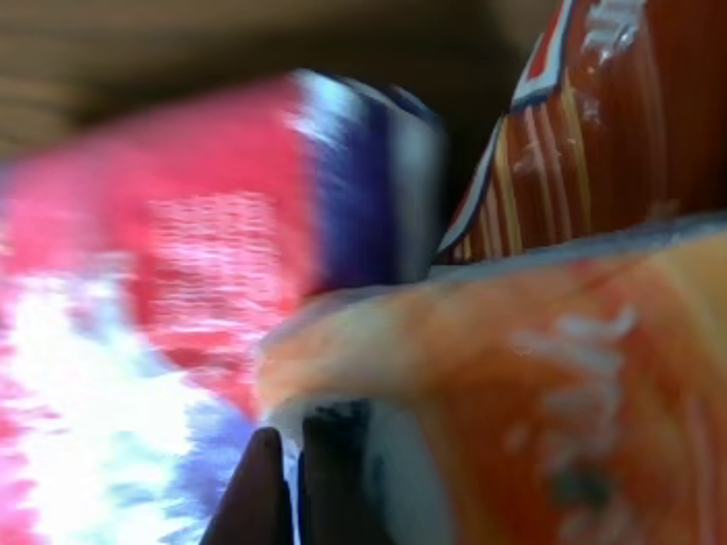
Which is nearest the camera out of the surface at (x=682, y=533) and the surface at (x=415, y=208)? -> The surface at (x=682, y=533)
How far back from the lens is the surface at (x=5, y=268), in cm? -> 12.8 centimeters
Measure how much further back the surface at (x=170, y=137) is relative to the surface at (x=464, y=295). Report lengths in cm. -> 2.3 centimeters
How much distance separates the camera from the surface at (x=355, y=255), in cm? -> 10.4 centimeters
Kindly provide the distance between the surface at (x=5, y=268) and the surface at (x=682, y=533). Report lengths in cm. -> 12.2 centimeters
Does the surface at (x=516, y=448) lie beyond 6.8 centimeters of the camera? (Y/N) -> Y
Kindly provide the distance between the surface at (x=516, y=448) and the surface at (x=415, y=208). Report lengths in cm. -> 4.5 centimeters
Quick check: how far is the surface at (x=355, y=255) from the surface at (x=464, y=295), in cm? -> 2.2 centimeters
